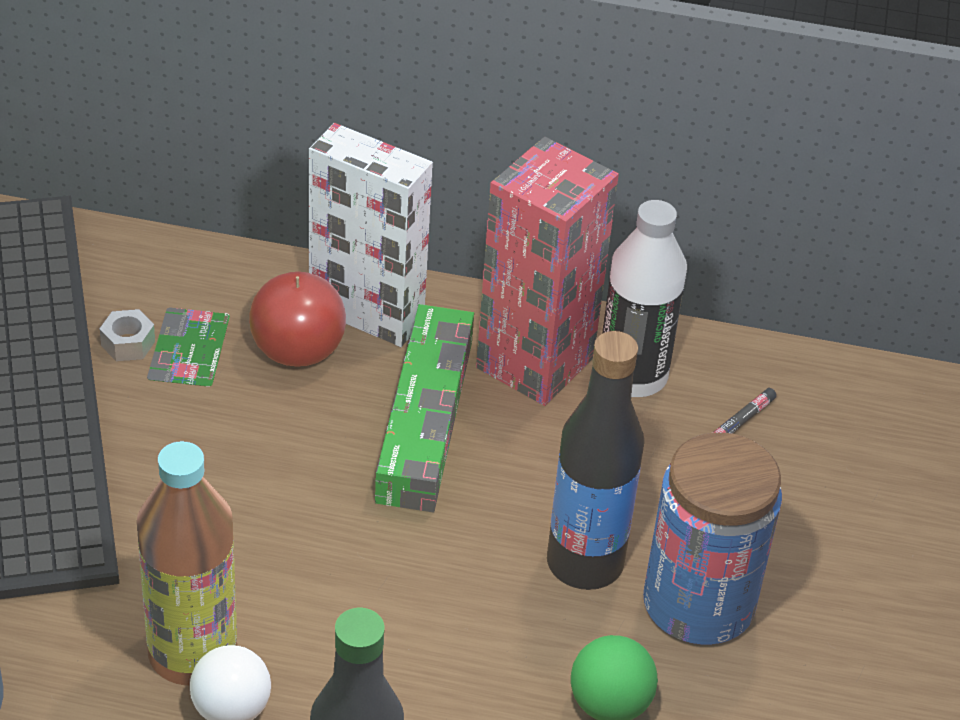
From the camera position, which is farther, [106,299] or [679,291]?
[106,299]

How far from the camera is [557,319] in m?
1.701

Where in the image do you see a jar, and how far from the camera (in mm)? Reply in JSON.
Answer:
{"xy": [712, 537], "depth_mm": 1512}

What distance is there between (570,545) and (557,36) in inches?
24.14

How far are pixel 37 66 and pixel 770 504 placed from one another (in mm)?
1016

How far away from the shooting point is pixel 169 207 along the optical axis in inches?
89.84

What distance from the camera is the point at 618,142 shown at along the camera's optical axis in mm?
2103

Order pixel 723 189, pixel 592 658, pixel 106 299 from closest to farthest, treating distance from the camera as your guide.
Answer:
pixel 592 658, pixel 106 299, pixel 723 189

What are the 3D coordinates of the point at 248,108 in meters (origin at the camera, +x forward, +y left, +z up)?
(2.165, 0.232, 0.253)

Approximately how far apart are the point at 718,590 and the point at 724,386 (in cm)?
28.5

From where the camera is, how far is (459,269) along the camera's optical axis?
2.262 m

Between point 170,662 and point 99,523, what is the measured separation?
148 mm

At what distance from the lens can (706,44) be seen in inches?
78.86

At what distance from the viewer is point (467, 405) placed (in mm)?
1763

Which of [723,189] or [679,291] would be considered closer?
[679,291]

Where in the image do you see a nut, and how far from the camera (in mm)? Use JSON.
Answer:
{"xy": [127, 326], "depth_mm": 1793}

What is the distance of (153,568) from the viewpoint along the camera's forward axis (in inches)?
57.78

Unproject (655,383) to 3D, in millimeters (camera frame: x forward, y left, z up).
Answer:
(1776, -145, -19)

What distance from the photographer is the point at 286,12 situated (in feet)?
6.799
